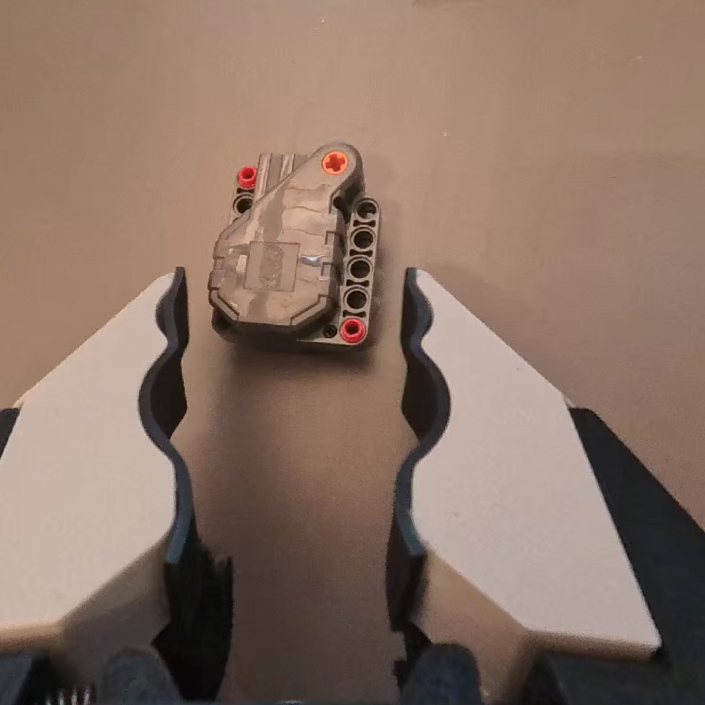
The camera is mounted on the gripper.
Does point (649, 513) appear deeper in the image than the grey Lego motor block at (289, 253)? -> No
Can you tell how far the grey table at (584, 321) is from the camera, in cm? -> 15.7 centimetres
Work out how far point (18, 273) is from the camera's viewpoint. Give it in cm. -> 17.3 centimetres
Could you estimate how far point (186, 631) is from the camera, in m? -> 0.143 metres
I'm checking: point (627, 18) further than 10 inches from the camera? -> No
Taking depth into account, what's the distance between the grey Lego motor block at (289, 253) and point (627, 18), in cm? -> 12.2 centimetres
